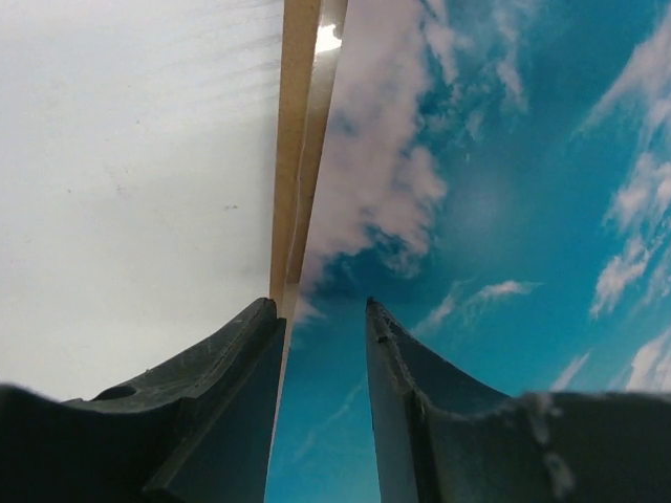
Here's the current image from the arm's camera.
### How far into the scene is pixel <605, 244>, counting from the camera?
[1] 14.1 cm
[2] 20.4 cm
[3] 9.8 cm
1

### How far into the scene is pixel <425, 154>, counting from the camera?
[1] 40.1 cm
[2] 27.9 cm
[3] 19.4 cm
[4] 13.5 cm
4

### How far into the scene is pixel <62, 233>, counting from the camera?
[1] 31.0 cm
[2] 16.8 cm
2

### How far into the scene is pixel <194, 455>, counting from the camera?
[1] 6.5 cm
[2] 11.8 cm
1

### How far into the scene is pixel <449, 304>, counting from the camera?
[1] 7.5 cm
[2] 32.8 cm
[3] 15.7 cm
3

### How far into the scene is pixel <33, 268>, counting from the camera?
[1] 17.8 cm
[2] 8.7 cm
1

